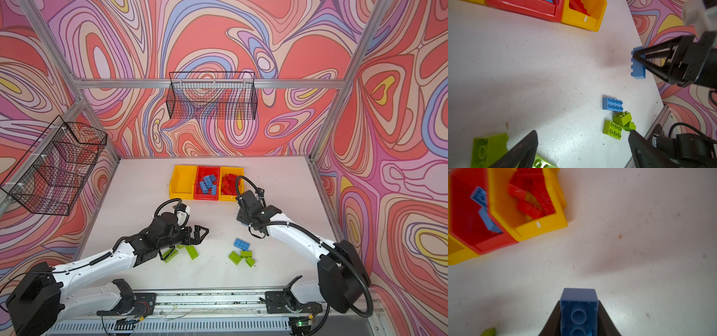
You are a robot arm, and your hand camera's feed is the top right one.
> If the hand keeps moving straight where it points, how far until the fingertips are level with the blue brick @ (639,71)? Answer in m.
Roughly 0.137 m
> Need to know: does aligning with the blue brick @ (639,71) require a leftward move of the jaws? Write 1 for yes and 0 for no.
0
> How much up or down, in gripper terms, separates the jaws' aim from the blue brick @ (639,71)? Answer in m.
0.014 m up
